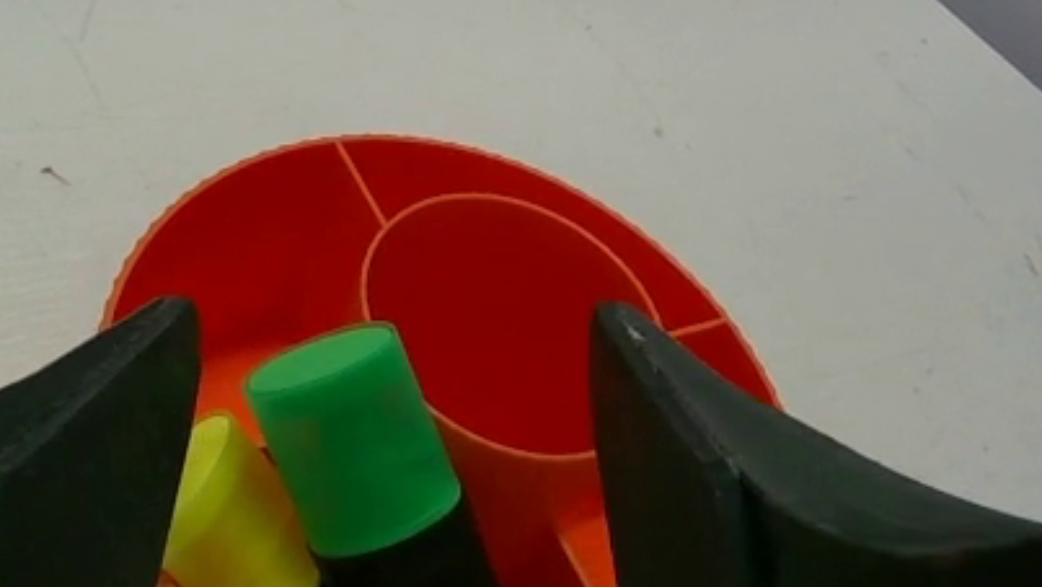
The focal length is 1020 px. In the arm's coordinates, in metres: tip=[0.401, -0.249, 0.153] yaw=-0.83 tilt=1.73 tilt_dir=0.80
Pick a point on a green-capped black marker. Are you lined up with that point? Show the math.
Green-capped black marker: at (337, 404)
Where the gripper would land if lowered straight down: (373, 354)
Error right in the picture ~ -0.004 m
Error up in the picture ~ -0.007 m
Picture right, in the arm's axes = (cos(yaw), sin(yaw)) = (cos(-0.83), sin(-0.83)) = (0.675, -0.738)
Picture up, in the arm's axes = (-sin(yaw), cos(yaw)) = (0.738, 0.675)
Move = error right * picture right + error up * picture up = -0.004 * (0.675, -0.738) + (-0.007) * (0.738, 0.675) = (-0.008, -0.002) m
Target = tip + move = (0.401, -0.249) + (-0.008, -0.002) = (0.393, -0.251) m
Length of the move = sqrt((-0.008)**2 + (-0.002)**2) = 0.008 m
Lined up (within 0.02 m)? 0.008 < 0.02, so yes
